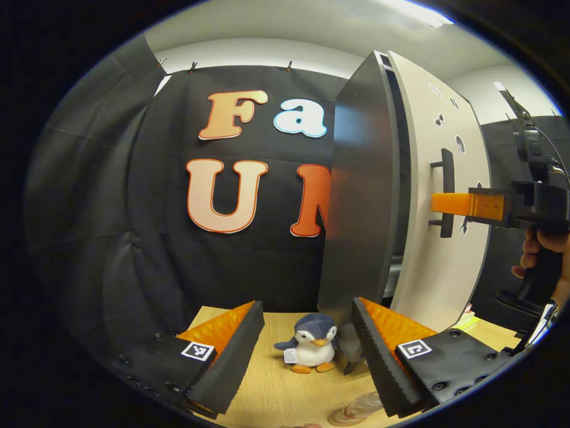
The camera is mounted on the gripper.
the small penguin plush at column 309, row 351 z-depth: 35.3 cm
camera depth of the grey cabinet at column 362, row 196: 37.5 cm
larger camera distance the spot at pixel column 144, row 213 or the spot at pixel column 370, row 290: the spot at pixel column 144, row 213
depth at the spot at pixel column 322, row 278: 58.5 cm
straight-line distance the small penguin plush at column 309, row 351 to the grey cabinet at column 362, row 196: 44.4 cm
